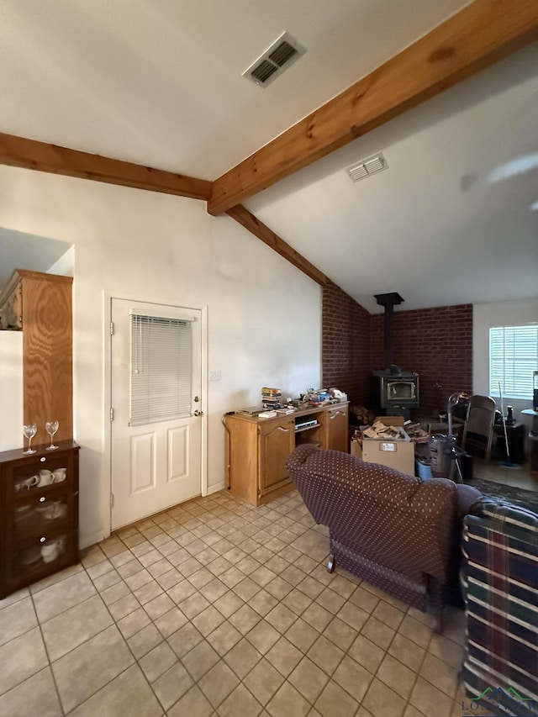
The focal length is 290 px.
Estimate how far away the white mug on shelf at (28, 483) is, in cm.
197.8
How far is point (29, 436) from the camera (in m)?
2.084
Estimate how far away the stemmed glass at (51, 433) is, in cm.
218.4
